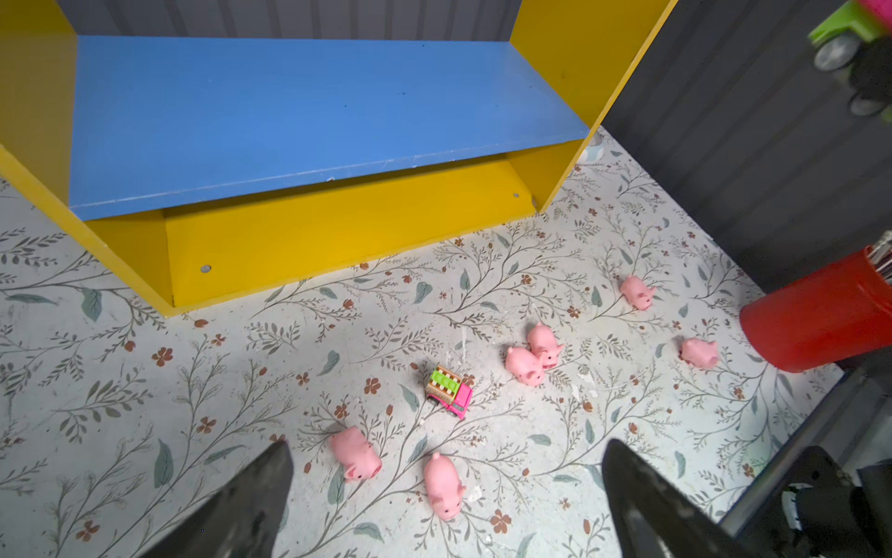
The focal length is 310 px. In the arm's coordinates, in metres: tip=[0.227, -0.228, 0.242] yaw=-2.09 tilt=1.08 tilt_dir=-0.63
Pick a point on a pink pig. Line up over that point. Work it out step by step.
Pink pig: pixel (444, 485)
Going straight down, the gripper lands at: (393, 493)
Gap right in the image ≈ 0.042 m
Gap up in the image ≈ 0.005 m
Image right, in the arm's axes = (cos(yaw), sin(yaw)) = (cos(-2.09), sin(-2.09)) = (-0.496, -0.868)
Image up, in the arm's axes = (-sin(yaw), cos(yaw)) = (0.868, -0.496)
Move = gap right · image right + gap up · image up = 0.042 · (-0.496, -0.868) + 0.005 · (0.868, -0.496) = (-0.016, -0.039) m
Target = tip + move = (0.227, -0.228) + (-0.016, -0.039) = (0.211, -0.267) m
Length of the move = √((-0.016)² + (-0.039)²) = 0.042 m
Lined up to begin with (within 0.02 m)? 0.042 ≥ 0.02, so no
